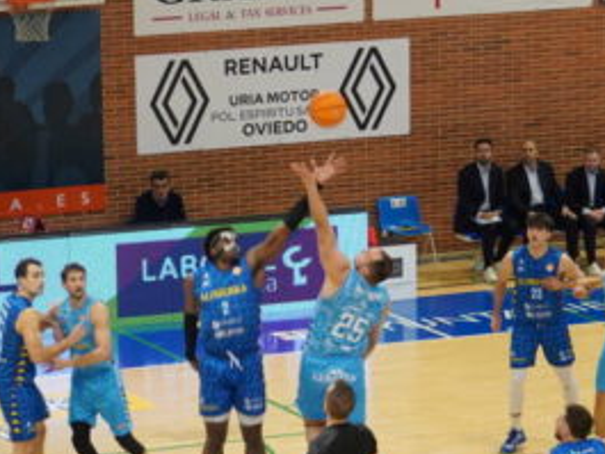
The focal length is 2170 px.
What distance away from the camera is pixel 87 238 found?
2406cm

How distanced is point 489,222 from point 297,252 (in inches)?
123

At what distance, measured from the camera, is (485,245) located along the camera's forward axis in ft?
89.3

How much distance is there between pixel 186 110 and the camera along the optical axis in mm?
26797

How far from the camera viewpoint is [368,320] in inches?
606

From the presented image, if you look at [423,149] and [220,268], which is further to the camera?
[423,149]

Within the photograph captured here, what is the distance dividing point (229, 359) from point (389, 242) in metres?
12.1

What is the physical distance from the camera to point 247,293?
15.3 m

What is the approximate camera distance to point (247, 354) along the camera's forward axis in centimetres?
1551

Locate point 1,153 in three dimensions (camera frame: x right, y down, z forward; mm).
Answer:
(-3612, -879, 25861)

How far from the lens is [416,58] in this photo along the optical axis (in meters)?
27.8

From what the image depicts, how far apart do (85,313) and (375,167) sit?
11825mm

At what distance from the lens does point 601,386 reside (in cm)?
1808

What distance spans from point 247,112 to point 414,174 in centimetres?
245

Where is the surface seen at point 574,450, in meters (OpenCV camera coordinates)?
(1.62, 1.34, 13.04)

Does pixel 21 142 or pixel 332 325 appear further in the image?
pixel 21 142

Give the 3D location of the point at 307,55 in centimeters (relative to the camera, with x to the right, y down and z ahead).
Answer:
(5, -214, 2721)

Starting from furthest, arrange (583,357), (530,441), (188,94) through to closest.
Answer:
(188,94) → (583,357) → (530,441)

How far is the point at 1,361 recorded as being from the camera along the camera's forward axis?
16275mm

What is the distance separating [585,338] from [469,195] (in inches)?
168

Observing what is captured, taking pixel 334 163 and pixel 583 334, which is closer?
pixel 334 163

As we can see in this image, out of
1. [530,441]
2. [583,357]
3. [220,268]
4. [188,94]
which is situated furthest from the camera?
[188,94]

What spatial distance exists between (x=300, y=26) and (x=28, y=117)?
366 centimetres
